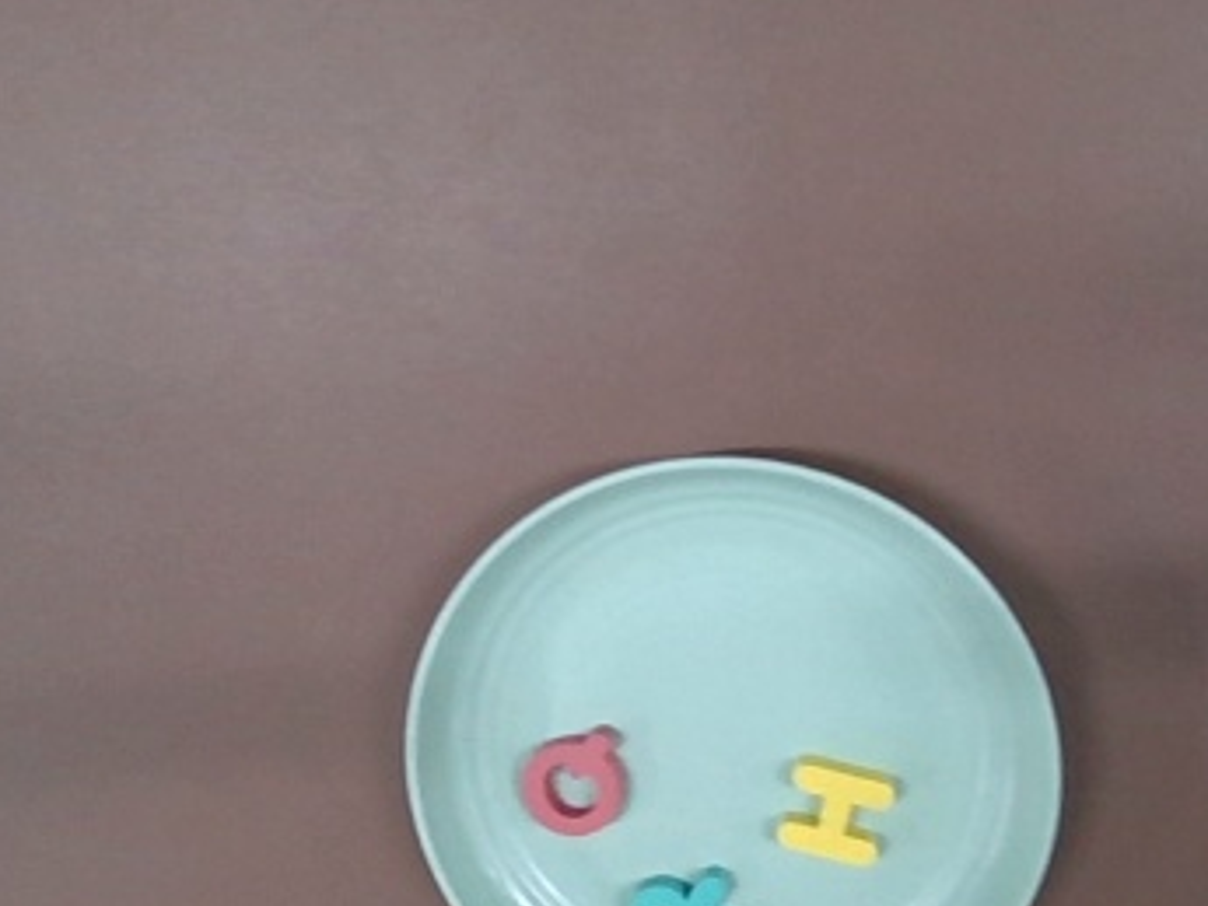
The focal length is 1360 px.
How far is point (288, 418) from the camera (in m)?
0.421
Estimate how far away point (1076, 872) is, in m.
0.439
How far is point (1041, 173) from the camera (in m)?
0.382
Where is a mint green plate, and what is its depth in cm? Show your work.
Pixel: (751, 613)
Opposite edges: (407, 762), (1059, 762)
Apparent span = 1059 − 407 = 652 px
True span ≈ 19.9 cm
Depth = focal length × true span / apparent span = 1360 × 19.9 / 652 = 41.5 cm
